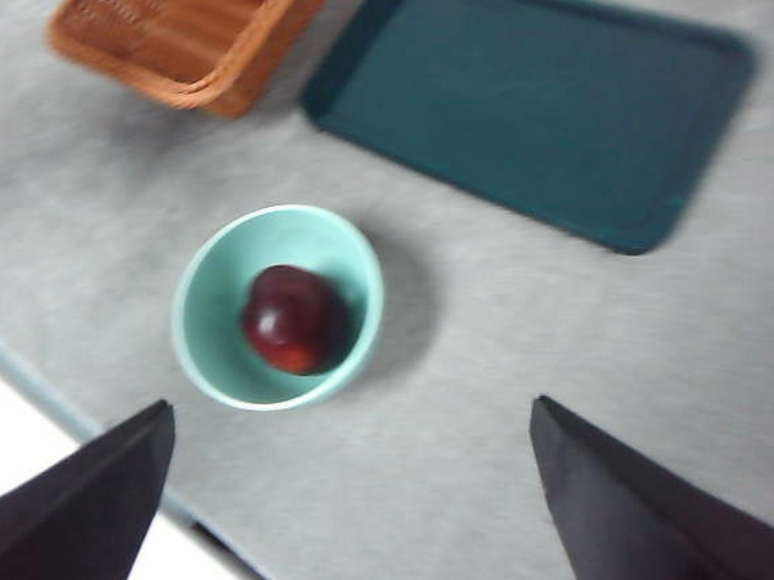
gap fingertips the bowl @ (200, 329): 24.7cm.
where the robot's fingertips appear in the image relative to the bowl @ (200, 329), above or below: Below.
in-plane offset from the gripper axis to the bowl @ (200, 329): Left by 8.9cm, then down by 8.7cm.
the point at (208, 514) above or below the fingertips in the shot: Below.
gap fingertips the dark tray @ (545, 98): 33.2cm.
